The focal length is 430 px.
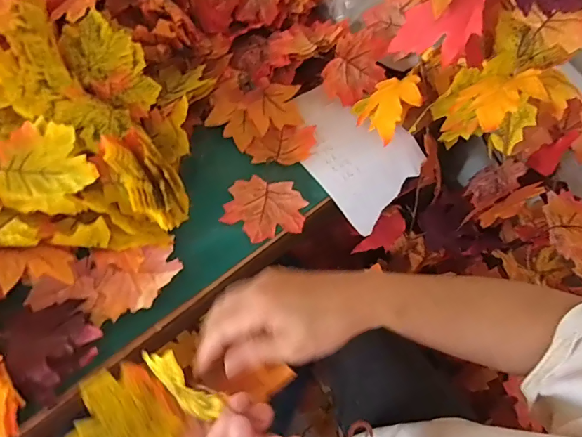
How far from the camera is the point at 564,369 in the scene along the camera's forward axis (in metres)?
0.299

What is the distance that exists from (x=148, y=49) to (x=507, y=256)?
0.556 meters

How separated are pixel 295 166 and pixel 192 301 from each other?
0.649ft

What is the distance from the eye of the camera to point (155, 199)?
1.367 feet

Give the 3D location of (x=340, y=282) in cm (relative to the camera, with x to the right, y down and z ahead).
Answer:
(3.6, 4.7, 30.8)

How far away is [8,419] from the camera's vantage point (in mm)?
367

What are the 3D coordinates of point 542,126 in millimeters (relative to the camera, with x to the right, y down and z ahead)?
(320, -118, 542)

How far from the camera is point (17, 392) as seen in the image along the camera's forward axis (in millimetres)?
384

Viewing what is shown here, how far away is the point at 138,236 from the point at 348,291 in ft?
0.822

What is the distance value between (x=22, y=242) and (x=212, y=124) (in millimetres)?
252

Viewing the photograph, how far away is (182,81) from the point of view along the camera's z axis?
1.753 feet

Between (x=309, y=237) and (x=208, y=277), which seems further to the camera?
(x=309, y=237)

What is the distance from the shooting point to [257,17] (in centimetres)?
58.0

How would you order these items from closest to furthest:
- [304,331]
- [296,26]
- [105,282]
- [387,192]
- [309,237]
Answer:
[304,331], [105,282], [387,192], [296,26], [309,237]

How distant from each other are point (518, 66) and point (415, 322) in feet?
1.134

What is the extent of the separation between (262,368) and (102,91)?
0.355 metres

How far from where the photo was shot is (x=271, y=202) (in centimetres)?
49.4

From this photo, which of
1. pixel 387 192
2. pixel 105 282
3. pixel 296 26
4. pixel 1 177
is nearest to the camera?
pixel 1 177

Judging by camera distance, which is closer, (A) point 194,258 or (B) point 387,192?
(A) point 194,258

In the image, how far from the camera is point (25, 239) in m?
0.389

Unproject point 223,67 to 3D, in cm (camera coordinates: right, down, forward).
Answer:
(-8.9, -19.9, 56.1)

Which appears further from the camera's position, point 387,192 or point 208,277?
point 387,192

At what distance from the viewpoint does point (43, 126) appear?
0.397 metres
